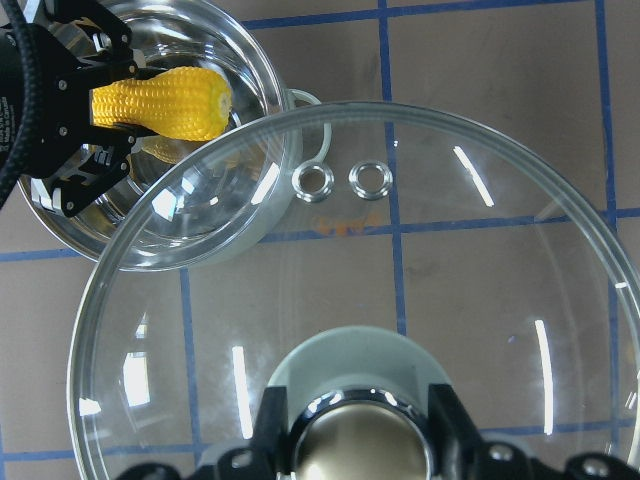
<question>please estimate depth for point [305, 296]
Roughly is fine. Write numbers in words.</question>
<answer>five hundred five millimetres</answer>
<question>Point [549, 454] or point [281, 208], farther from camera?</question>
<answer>point [549, 454]</answer>
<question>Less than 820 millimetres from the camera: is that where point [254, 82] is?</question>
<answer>yes</answer>
